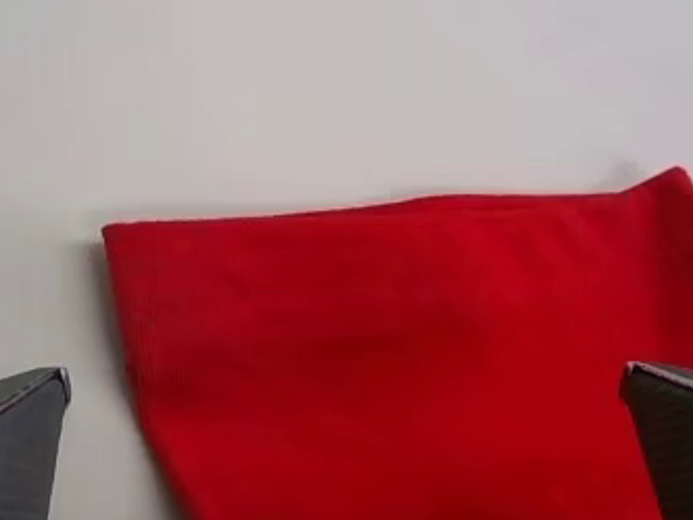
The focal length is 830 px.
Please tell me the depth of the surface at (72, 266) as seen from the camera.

From where the picture was taken, the surface at (72, 266) is about 11.0 centimeters away.

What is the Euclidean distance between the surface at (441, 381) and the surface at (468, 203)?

Straight-line distance, the surface at (441, 381) to the surface at (468, 203): 3.4 centimeters.

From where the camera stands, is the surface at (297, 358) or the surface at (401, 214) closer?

Between the surface at (297, 358) and the surface at (401, 214), the one closer to the camera is the surface at (297, 358).

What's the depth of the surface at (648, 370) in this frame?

From where the picture was taken, the surface at (648, 370) is about 9.6 centimeters away.

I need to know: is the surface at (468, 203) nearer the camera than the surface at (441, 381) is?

No

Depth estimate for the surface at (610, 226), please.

The z-distance from the camera to the surface at (610, 226) is 15.1 centimeters.

